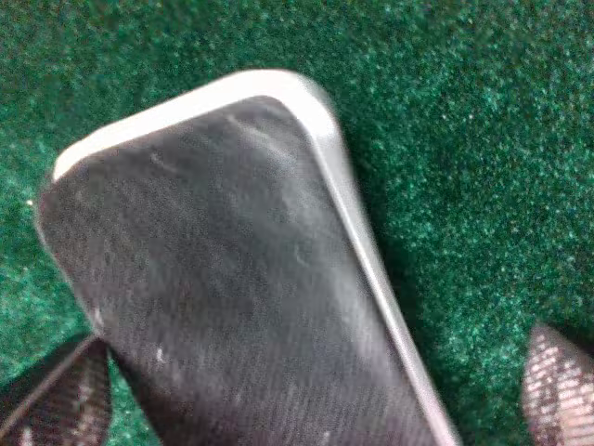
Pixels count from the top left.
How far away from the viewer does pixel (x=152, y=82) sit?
13.7cm
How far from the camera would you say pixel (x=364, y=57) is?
13.5cm
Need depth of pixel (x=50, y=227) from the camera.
11.4cm
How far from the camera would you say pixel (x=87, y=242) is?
11.3cm
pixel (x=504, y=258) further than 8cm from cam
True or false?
true
